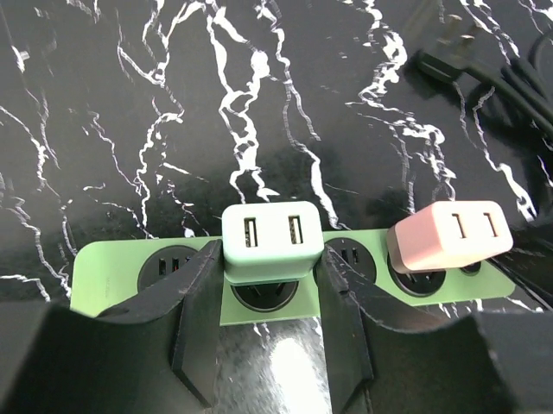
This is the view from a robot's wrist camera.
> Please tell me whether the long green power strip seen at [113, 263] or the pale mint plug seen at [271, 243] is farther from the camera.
The long green power strip.
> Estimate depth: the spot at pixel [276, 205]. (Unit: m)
0.138 m.
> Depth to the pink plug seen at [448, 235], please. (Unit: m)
0.146 m.
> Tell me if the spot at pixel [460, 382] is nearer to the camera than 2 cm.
No.
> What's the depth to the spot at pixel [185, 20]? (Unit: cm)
24.1 cm.
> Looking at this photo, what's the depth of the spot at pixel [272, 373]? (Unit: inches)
8.3 in.
